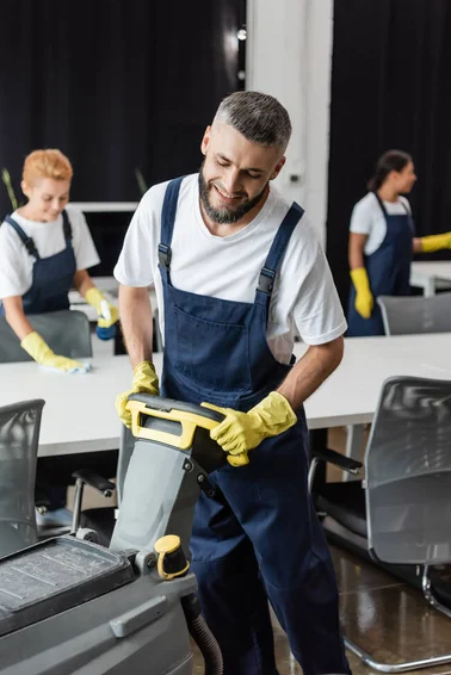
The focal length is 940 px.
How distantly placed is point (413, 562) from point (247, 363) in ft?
3.14

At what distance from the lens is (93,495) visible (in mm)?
4123

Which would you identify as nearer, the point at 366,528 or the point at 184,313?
the point at 184,313

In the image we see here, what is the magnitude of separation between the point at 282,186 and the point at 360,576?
3.38m

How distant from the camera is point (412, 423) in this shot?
2.58 m

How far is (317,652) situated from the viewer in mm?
2260

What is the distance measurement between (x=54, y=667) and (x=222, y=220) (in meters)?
1.04

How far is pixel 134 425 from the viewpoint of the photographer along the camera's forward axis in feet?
6.05

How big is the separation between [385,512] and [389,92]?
14.8ft

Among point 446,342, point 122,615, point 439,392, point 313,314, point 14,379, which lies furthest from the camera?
point 446,342

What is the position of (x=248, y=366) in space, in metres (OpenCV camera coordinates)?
(0.05, 0.06, 2.08)

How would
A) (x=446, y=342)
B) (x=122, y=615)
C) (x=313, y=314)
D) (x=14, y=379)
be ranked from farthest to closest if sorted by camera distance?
1. (x=446, y=342)
2. (x=14, y=379)
3. (x=313, y=314)
4. (x=122, y=615)

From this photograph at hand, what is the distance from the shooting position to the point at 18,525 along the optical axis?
2341 millimetres

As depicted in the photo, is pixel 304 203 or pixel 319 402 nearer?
pixel 319 402

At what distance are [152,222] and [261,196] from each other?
27 cm

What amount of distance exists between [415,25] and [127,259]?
4963mm

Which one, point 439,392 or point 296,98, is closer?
point 439,392

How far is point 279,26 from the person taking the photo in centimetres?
599

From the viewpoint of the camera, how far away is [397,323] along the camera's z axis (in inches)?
168

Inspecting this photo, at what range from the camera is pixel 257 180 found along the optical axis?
6.41 ft

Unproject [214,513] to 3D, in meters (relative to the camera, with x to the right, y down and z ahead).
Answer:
(-0.03, 0.41, 2.22)

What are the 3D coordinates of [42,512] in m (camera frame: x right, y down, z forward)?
(-0.51, 0.49, 2.64)

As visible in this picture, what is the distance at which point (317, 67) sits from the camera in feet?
20.1
